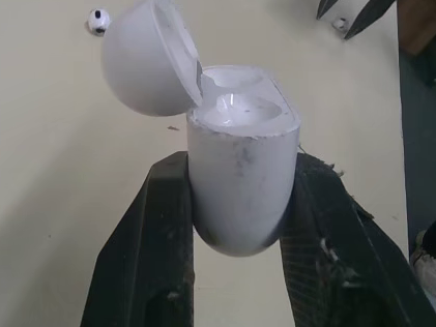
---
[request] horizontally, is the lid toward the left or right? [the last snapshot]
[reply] Left.
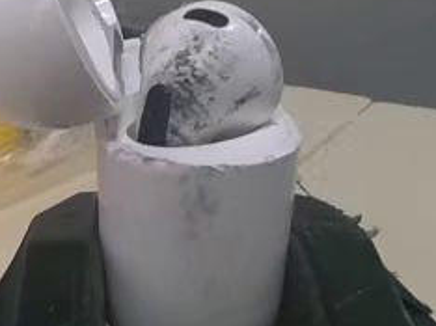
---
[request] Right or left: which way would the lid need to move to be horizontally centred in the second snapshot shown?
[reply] Right.
